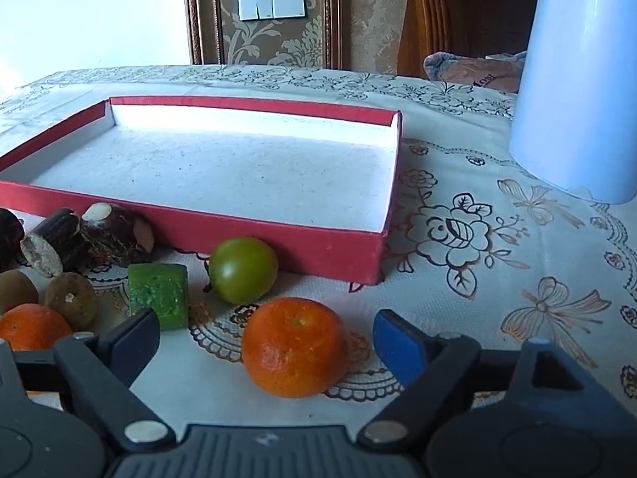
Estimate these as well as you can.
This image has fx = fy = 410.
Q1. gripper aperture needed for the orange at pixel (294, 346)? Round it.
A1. Something like 4cm.

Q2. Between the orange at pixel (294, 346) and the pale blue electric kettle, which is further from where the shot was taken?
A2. The pale blue electric kettle lies farther out.

